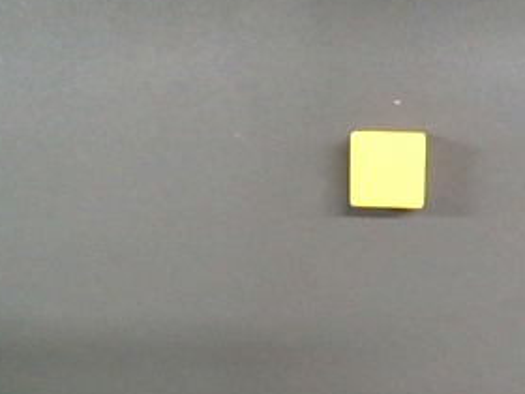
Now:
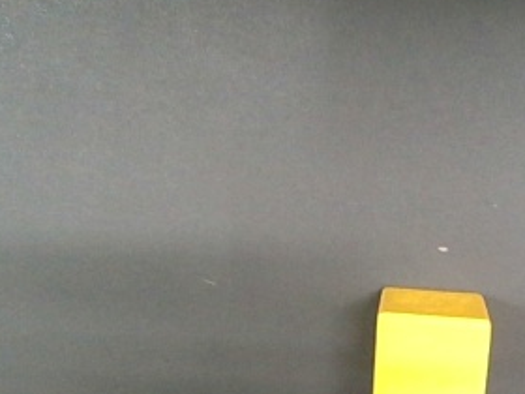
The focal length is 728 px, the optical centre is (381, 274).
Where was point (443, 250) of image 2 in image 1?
[397, 103]
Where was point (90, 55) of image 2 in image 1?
out of view
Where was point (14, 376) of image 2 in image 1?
[101, 204]
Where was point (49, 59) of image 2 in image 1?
out of view
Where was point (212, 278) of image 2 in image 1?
[239, 128]
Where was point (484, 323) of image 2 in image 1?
[421, 137]
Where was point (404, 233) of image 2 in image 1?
[370, 91]
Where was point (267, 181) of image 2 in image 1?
[276, 57]
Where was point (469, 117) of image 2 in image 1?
[412, 8]
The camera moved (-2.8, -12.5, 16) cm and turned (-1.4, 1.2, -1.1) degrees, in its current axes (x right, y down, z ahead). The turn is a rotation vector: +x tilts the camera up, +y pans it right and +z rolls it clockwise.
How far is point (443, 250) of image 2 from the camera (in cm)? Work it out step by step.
In image 1: (397, 103)
Lens distortion: small
Corrected for the turn = (397, 103) rotated by (1.4, -1.2, 1.1) degrees = (385, 84)
Shift in y = 84 − 250 = -166 px
Pixels from centre = 84 − 274 = -190 px
Depth = (focal length × move down − pixels from centre × move ahead) / shift = (728 × (-12.5) − (-190) × 16) / (-166) = (-9100 − (-3040)) / (-166) = -6060 / (-166) = 36.5 cm
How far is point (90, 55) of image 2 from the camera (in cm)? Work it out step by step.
In image 1: out of view, so can't triangulate
Depth ≈ 34.8 cm
